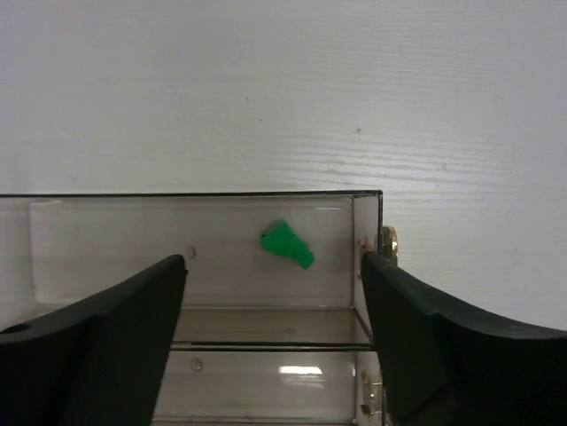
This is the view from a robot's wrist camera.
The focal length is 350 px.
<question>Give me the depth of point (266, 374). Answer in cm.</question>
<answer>Depth: 23.9 centimeters.</answer>
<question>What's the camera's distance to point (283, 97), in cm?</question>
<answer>23.0 centimeters, roughly.</answer>
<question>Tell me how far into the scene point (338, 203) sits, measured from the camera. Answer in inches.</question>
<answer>It's about 9.1 inches away.</answer>
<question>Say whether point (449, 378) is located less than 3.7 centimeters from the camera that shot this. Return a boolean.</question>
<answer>false</answer>
